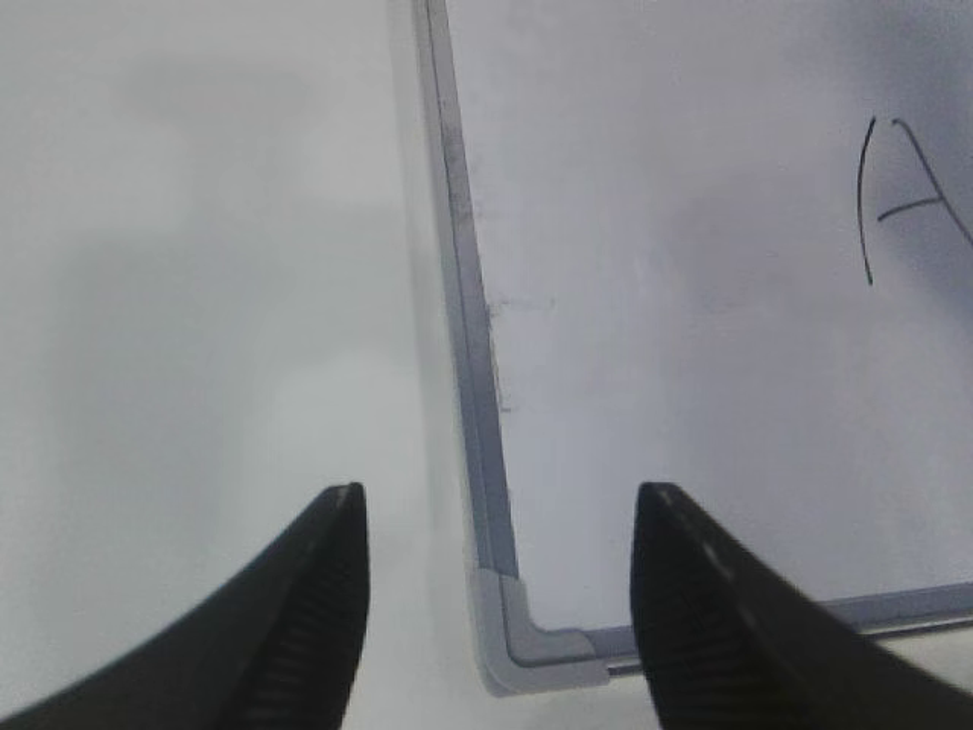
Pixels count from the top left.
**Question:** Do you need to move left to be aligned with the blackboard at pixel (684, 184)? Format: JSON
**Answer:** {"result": false}

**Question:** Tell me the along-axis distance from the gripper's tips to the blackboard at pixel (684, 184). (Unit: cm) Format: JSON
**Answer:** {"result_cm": 29.9}

